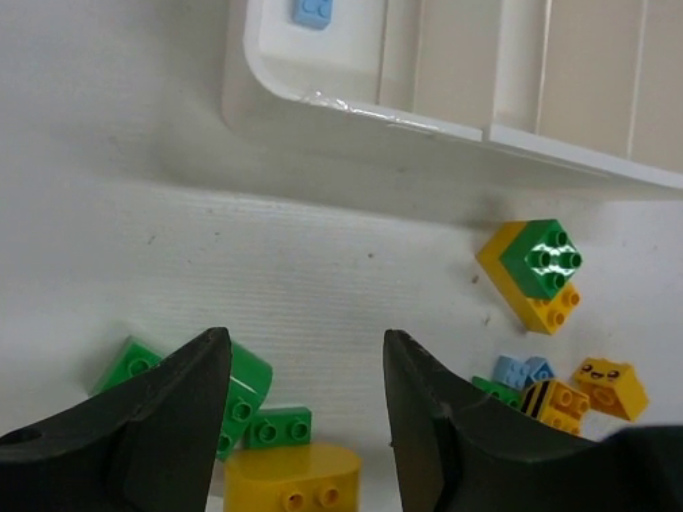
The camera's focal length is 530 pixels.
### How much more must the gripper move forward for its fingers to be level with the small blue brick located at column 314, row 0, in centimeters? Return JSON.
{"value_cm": 17.6}

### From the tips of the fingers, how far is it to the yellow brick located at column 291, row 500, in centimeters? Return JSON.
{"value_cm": 9.9}

